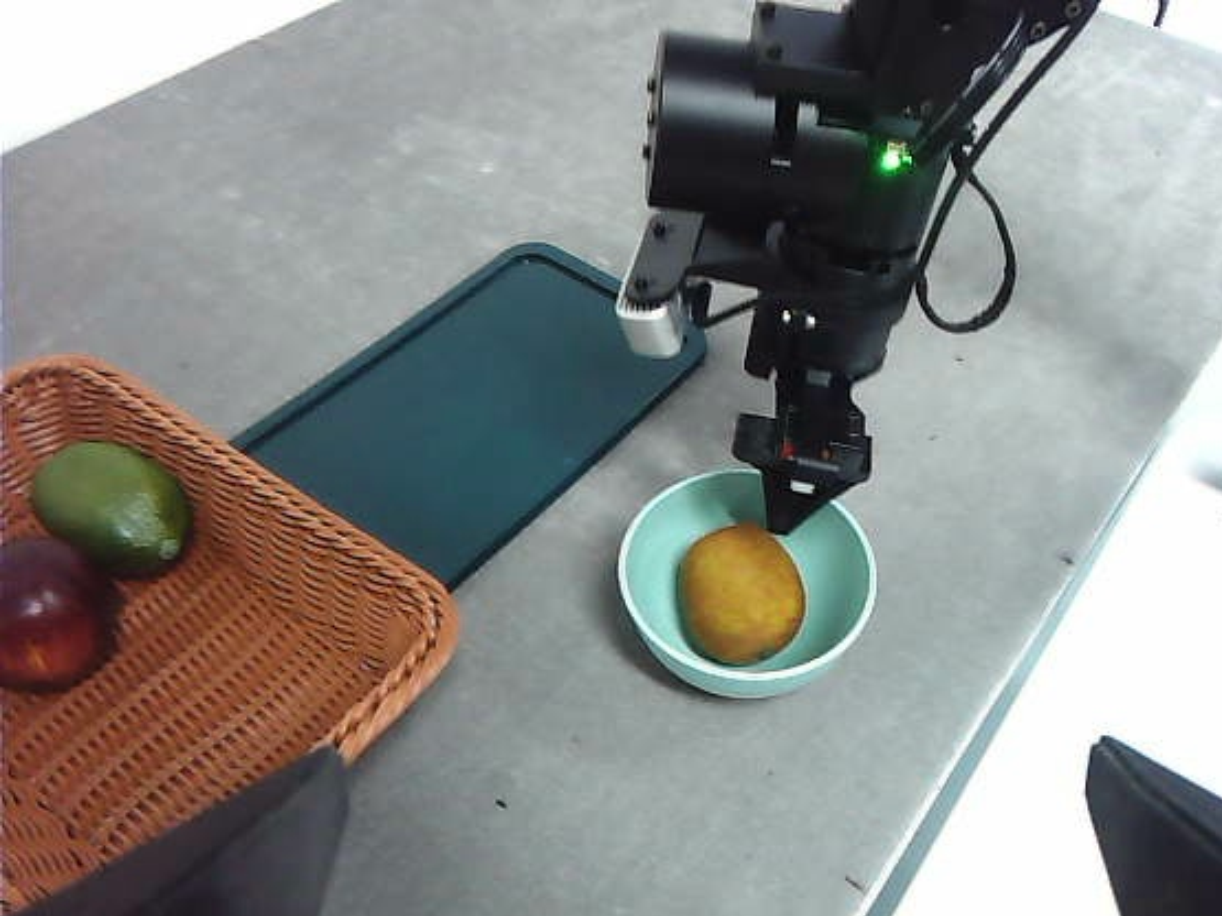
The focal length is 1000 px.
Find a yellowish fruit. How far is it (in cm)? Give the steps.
Position in the image: (740, 591)
Edge pixels: (724, 527), (757, 661)
Apparent span = √((757 - 724)² + (661 - 527)²) = 138 px
True span ≈ 6.9 cm
Depth = focal length · true span / apparent span = 1000 · 6.9 / 138 = 50.0 cm
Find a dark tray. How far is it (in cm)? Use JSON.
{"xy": [474, 406], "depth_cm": 59.1}
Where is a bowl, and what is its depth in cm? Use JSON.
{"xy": [839, 641], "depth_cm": 45.5}
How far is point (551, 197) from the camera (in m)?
0.73
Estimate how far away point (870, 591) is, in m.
0.46
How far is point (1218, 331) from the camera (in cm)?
67.1
